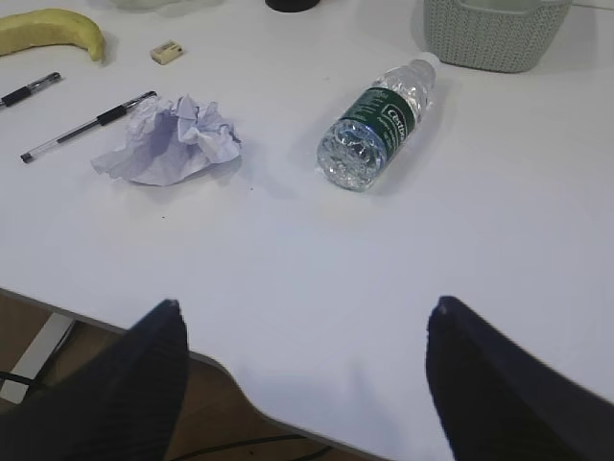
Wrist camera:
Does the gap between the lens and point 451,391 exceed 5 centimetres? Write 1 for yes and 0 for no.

1

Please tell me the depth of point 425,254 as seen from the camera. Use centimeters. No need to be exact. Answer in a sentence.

In this image, the depth of point 425,254 is roughly 39 centimetres.

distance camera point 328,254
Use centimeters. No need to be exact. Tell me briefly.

Along the camera's viewing axis, point 328,254 is 39 centimetres out.

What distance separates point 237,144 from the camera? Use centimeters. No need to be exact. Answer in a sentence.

From where the picture was taken, point 237,144 is about 47 centimetres away.

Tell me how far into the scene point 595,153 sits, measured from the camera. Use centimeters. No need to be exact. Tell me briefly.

The scene depth at point 595,153 is 45 centimetres.

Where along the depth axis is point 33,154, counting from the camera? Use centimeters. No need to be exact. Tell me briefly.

The image puts point 33,154 at a depth of 48 centimetres.

